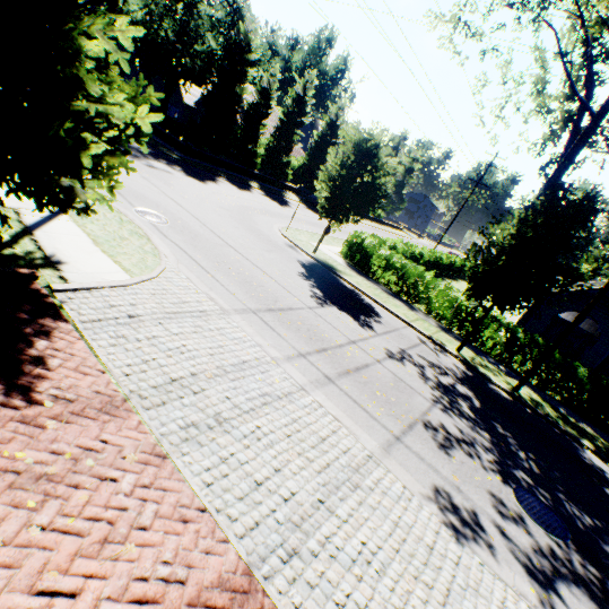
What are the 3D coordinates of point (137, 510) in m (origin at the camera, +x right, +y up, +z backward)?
(-1.76, -2.15, -3.66)

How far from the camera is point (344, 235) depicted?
98.6ft

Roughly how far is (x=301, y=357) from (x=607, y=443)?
12.6 metres

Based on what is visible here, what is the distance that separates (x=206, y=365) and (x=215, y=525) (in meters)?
2.85

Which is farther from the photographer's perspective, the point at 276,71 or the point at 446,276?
the point at 446,276

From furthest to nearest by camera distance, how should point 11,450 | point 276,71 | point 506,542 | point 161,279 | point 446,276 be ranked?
point 446,276 → point 276,71 → point 161,279 → point 506,542 → point 11,450

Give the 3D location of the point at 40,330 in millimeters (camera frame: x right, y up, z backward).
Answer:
(-3958, -386, -5162)

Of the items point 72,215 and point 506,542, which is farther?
point 72,215

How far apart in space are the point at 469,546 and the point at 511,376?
11402 mm

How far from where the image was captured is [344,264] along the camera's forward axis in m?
19.4

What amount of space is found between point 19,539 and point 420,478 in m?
5.97

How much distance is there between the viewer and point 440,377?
38.3 feet

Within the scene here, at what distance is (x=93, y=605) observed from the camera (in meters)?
2.77

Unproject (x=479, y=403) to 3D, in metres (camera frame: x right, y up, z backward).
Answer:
(5.29, -3.03, -11.32)

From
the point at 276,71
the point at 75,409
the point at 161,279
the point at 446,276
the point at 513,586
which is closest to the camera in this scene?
the point at 75,409

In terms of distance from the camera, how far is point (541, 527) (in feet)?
23.5

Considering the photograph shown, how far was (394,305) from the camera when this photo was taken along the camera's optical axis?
1675 cm

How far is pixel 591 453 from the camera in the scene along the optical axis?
40.2ft

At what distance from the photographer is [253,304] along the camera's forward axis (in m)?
9.75

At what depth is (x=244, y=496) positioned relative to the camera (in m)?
4.54

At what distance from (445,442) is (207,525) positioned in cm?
602

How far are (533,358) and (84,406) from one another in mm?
16817

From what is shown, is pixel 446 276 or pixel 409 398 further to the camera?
pixel 446 276
